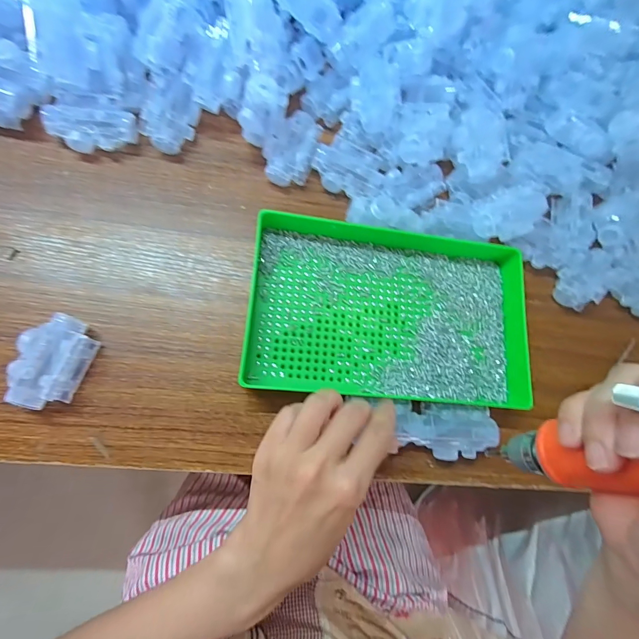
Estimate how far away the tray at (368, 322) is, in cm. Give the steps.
Edge pixels: (248, 298), (526, 320)
True size ≈ 24.6 cm
Apparent size = √((526 − 248)² + (320 − 298)²) = 279 px
Focal length ≈ 360 px
Depth = focal length × true size / apparent size = 360 × 24.6 / 279 = 31.7 cm
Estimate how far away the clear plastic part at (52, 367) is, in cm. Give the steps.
Edge pixels: (72, 316), (25, 408)
True size ≈ 7.8 cm
Apparent size = √((72 − 25)² + (408 − 316)²) = 103 px
Depth = focal length × true size / apparent size = 360 × 7.8 / 103 = 27.3 cm
